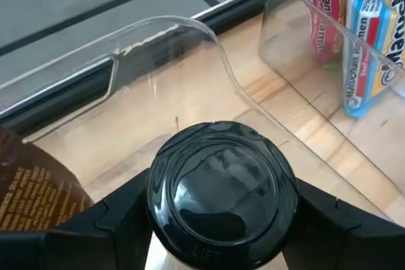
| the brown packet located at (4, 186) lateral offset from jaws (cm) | 7.3 left |
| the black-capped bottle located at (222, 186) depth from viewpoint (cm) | 7.4 |
